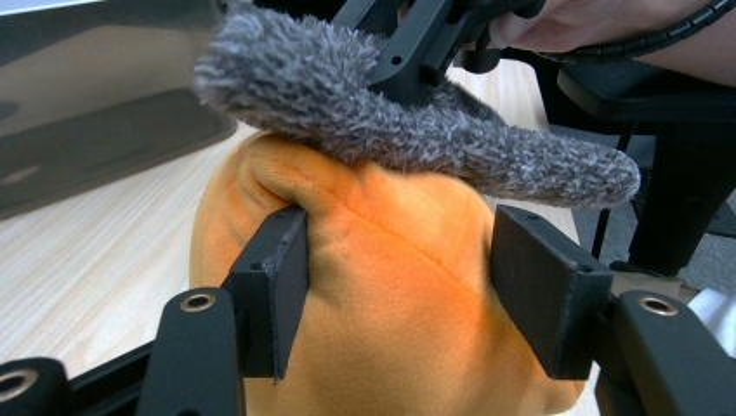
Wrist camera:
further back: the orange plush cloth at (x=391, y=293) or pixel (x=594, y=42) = pixel (x=594, y=42)
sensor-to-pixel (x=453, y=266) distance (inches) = 4.0
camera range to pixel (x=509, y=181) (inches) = 4.9
